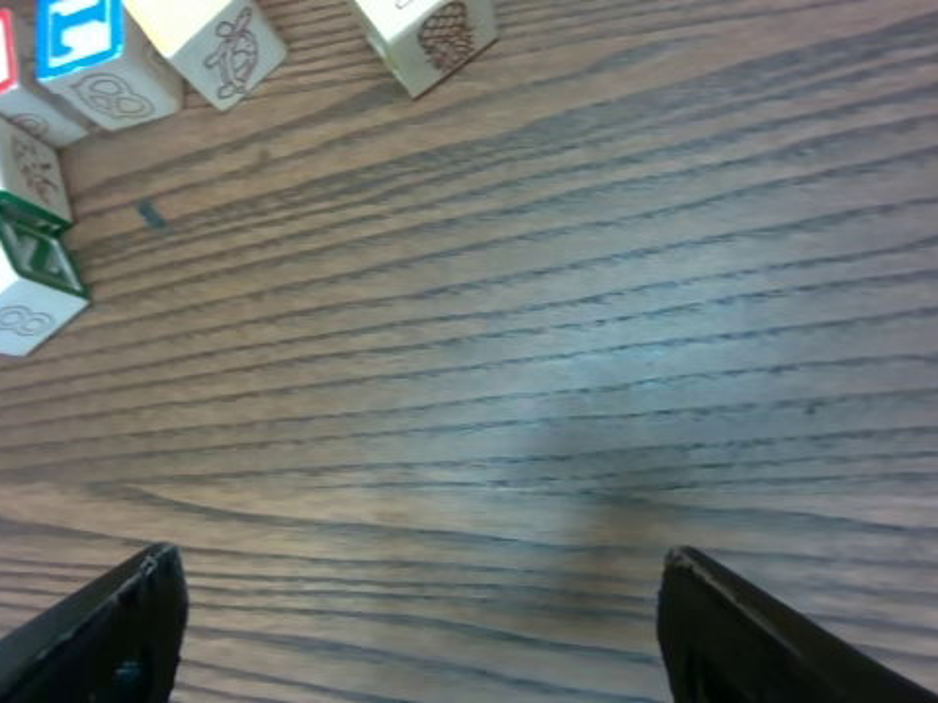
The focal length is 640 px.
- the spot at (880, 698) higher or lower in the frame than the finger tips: lower
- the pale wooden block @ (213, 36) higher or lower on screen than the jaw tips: higher
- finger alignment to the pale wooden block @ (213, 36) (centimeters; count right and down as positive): -6, -8
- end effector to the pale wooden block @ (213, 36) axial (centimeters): 13
